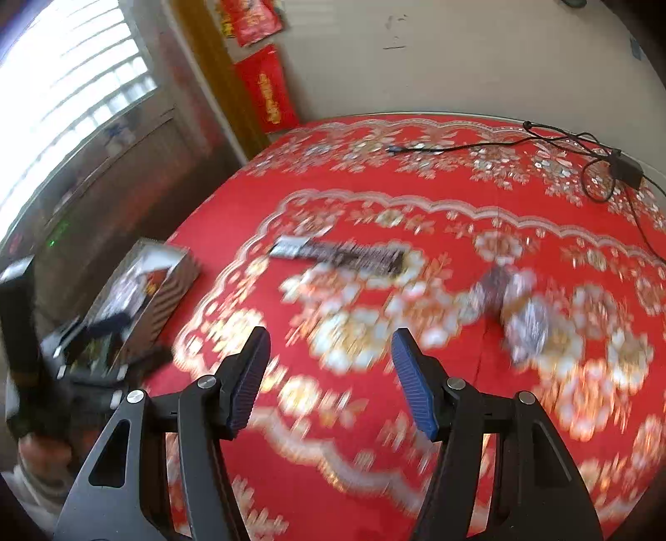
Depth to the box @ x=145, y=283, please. ~28.7 centimeters
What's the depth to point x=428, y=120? ~41.2 centimeters
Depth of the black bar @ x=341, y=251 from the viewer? ~24.5 centimeters
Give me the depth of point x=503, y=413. ~6.0 centimeters
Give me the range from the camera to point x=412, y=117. ~43.6 centimeters
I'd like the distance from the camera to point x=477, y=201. ~24.3 centimeters
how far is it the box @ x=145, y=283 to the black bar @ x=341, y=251 ~27.0 centimeters
